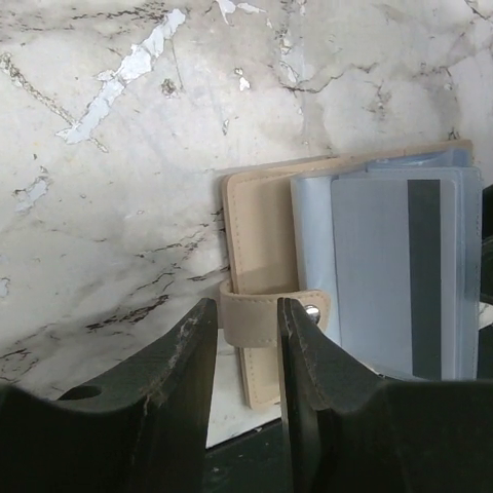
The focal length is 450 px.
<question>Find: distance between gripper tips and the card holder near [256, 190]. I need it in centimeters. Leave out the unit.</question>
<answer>5.2</answer>
